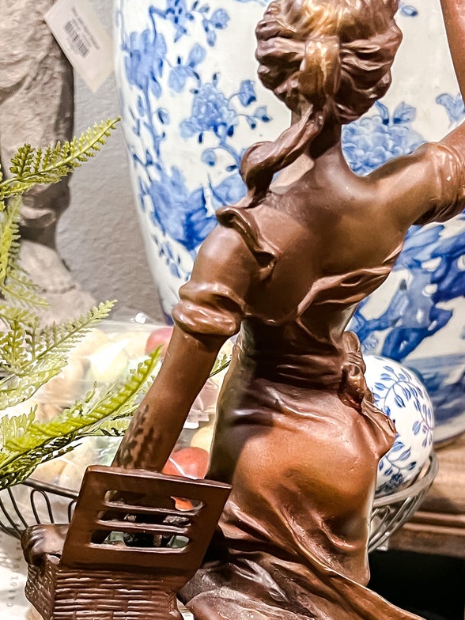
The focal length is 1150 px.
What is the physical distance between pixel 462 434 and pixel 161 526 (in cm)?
58

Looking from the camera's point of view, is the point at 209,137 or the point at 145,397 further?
the point at 209,137

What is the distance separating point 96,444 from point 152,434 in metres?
0.28

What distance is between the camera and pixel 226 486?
38 cm

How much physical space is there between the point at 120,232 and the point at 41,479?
578 mm

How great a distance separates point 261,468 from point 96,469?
0.25 ft

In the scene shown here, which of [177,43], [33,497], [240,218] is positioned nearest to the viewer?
[240,218]

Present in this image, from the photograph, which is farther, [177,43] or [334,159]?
[177,43]

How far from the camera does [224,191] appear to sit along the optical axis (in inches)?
31.0

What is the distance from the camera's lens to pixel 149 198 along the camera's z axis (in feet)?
2.77

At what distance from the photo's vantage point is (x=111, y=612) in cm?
40

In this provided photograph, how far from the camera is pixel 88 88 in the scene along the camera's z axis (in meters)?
1.13

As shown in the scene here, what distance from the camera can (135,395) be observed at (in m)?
0.41

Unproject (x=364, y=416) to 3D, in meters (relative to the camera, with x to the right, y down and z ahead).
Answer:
(0.05, 0.04, 0.43)

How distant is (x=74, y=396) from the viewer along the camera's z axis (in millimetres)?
742

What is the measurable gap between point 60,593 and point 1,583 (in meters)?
0.32

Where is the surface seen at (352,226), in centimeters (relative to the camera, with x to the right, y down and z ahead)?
(4, -3, 40)

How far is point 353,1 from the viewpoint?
0.39 metres

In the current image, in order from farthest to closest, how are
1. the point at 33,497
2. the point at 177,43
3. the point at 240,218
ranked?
the point at 177,43 → the point at 33,497 → the point at 240,218

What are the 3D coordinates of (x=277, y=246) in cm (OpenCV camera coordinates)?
(2, -2, 39)

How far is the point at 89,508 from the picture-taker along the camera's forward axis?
0.37 meters

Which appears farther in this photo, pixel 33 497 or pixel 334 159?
pixel 33 497

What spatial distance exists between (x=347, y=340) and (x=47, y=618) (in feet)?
0.50
